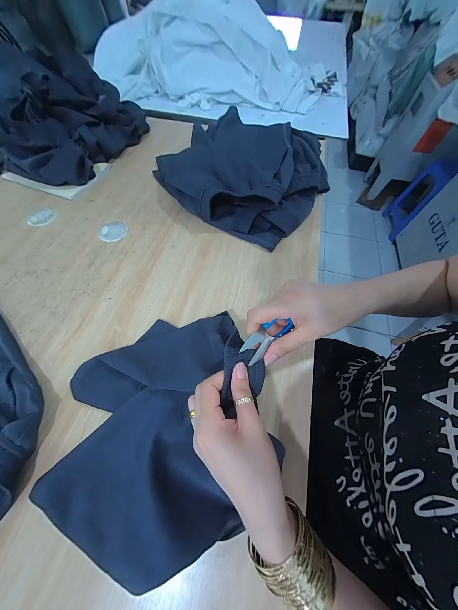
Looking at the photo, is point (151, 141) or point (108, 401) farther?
point (151, 141)

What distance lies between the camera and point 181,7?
2.445ft

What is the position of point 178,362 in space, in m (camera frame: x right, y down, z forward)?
(-0.074, 0.084, 0.299)

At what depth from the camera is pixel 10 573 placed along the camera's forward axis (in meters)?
0.24

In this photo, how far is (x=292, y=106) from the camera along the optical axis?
84.7 centimetres

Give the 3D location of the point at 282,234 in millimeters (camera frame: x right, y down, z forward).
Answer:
(128, -168, 486)

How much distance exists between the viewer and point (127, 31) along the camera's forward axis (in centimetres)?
91.0

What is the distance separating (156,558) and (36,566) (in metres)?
0.17

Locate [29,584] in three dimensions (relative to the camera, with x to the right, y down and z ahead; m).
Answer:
(-0.233, 0.326, 0.239)

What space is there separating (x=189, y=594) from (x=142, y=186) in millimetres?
797

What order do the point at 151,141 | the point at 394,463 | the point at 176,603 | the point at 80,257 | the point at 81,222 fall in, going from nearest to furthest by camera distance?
the point at 394,463
the point at 176,603
the point at 80,257
the point at 81,222
the point at 151,141

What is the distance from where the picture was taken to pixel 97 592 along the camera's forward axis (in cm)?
24.1

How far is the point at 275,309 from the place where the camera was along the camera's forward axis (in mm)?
210

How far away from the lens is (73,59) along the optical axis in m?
0.58

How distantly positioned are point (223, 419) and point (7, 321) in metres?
0.46

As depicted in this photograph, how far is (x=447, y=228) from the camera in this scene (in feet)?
3.70

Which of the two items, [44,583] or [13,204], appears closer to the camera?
[44,583]

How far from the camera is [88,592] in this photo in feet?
0.79

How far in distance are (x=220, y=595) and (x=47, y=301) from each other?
1.713 ft

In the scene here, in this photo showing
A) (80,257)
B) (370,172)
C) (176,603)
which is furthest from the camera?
(370,172)

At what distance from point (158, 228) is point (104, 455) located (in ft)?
1.51

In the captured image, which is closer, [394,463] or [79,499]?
[394,463]

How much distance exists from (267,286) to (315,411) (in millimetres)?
249
